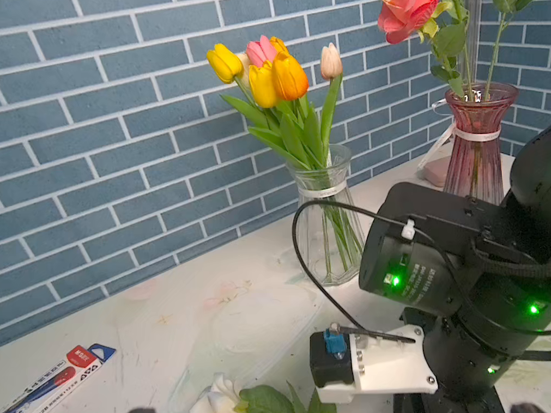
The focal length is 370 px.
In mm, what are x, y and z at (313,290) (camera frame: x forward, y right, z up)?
(544, 60, -118)

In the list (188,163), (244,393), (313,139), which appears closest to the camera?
(244,393)

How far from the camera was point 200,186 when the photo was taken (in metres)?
0.682

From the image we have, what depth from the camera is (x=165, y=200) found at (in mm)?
664

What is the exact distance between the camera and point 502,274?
19.0 centimetres

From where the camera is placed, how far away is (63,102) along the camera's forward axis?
21.75 inches

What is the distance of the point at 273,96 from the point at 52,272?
0.454 meters

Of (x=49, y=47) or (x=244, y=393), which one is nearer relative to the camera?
(x=244, y=393)

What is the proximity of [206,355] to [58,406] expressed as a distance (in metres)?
0.174

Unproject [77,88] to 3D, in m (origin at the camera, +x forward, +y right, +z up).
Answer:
(0.553, -0.266, 0.153)

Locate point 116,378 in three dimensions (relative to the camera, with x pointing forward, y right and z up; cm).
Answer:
(49.9, -19.4, -20.2)

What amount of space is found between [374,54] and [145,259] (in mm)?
582

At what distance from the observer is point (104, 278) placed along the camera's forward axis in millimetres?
665

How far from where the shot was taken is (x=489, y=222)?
19.8 cm

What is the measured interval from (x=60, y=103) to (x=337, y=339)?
48.9 cm

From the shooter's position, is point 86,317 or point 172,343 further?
point 86,317

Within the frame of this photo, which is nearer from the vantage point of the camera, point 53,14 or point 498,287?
point 498,287

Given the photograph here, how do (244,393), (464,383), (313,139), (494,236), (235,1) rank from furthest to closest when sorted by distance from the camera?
(235,1)
(313,139)
(244,393)
(464,383)
(494,236)

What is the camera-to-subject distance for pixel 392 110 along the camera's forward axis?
0.830 metres

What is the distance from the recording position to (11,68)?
1.689ft

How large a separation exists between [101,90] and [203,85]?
14.4 centimetres

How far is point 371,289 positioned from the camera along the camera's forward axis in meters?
0.222

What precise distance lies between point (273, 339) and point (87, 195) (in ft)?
1.159
